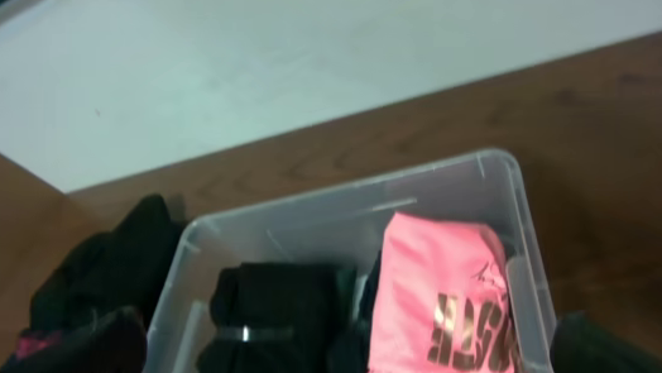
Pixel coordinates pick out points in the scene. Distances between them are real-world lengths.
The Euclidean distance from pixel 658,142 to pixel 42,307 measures 0.936 meters.
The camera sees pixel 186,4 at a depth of 0.591 meters.
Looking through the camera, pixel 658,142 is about 0.434 meters away.
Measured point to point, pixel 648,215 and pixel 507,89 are 0.261 meters apart.
